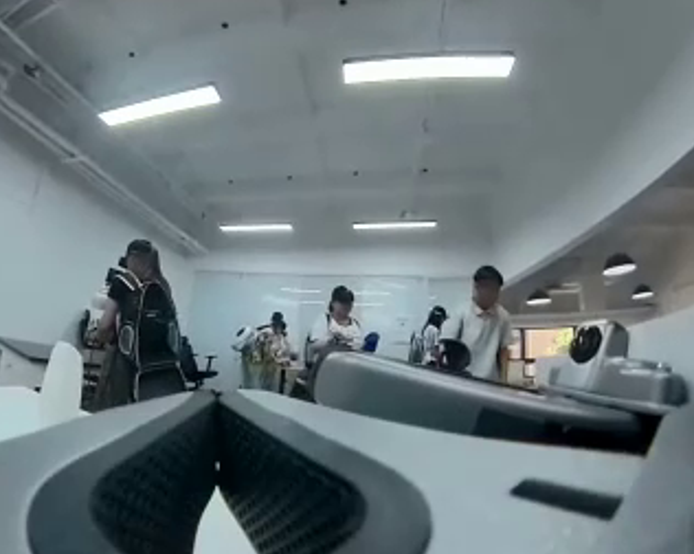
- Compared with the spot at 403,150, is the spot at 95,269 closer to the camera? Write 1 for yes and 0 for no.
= 1
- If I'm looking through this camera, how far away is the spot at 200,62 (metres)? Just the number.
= 2.63
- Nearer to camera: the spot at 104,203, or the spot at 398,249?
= spot at 104,203
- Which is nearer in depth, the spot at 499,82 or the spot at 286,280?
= spot at 499,82
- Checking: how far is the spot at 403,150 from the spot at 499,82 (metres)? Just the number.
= 1.53
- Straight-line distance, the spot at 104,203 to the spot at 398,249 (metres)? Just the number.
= 4.78
